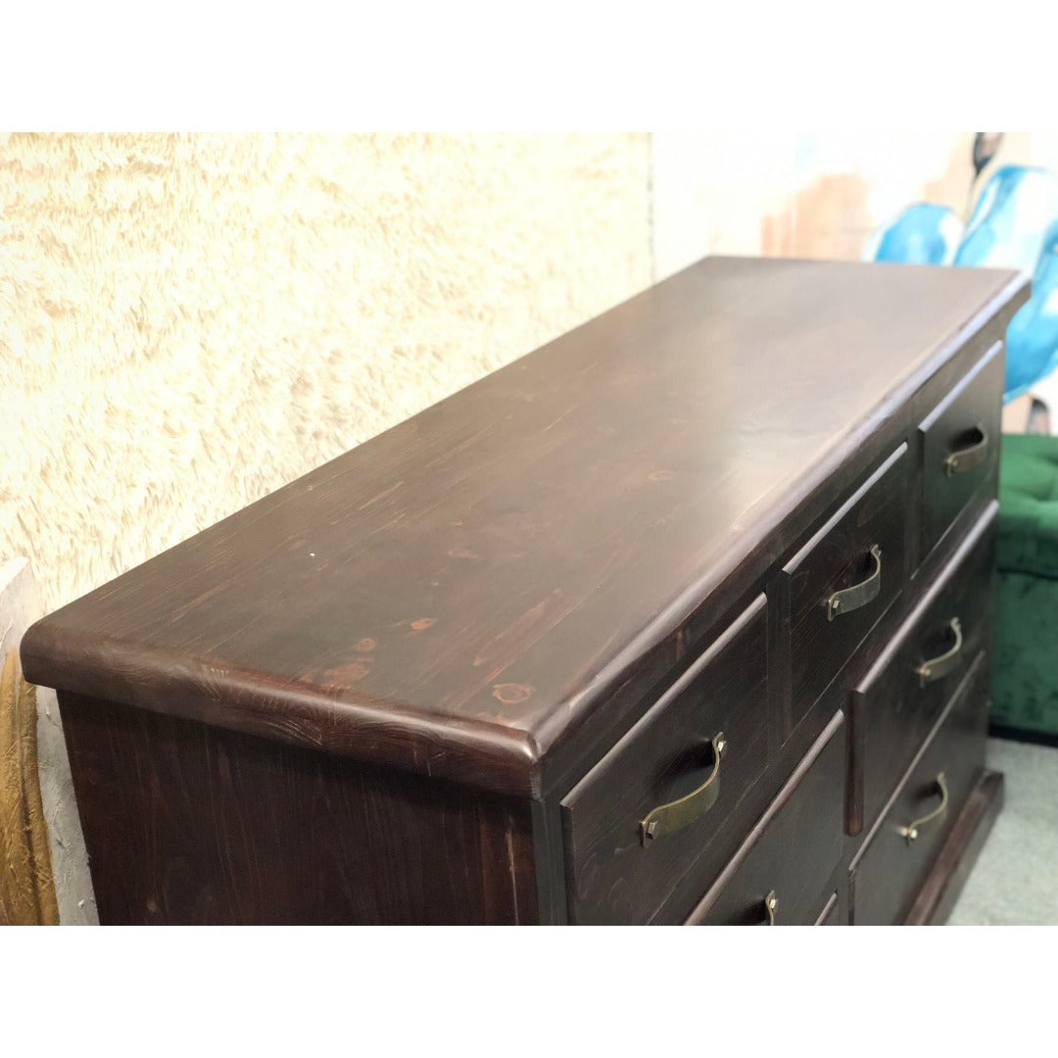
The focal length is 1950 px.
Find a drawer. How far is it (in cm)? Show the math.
Location: (921, 674)
Edge pixels: (850, 833), (996, 505)
Size in the image = √((996 - 850)² + (833 - 505)²) = 359 px
True size ≈ 46.0 cm
Depth = focal length · true size / size in the image = 1950 · 46.0 / 359 = 249.9 cm
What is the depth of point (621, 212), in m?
3.01
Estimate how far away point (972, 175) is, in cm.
315.9
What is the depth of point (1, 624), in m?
1.87
